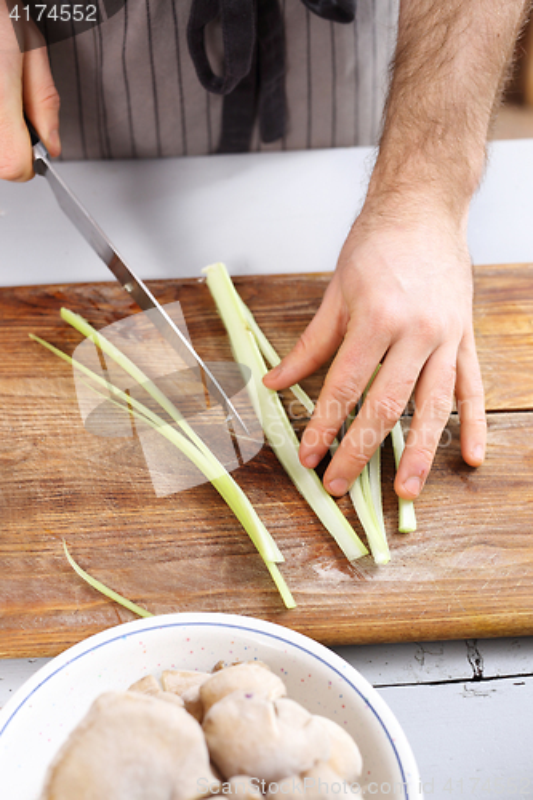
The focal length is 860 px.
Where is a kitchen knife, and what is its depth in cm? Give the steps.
Location: (125, 274)
Edges: (26, 120), (247, 431)
Size in the image = sqrt((247 - 26)**2 + (431 - 120)**2) = 382 px
True size ~ 22.6 cm
Distance from the camera = focal length * true size / size in the image = 860 * 22.6 / 382 = 50.9 cm
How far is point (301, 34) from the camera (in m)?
0.65
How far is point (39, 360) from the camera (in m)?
0.51
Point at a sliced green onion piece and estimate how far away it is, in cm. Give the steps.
Location: (277, 415)
Edges: (207, 268), (348, 559)
Size in the image = sqrt((348 - 207)**2 + (559 - 268)**2) = 323 px
True size ~ 18.1 cm
Distance from the camera = focal length * true size / size in the image = 860 * 18.1 / 323 = 48.2 cm
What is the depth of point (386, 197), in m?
0.51
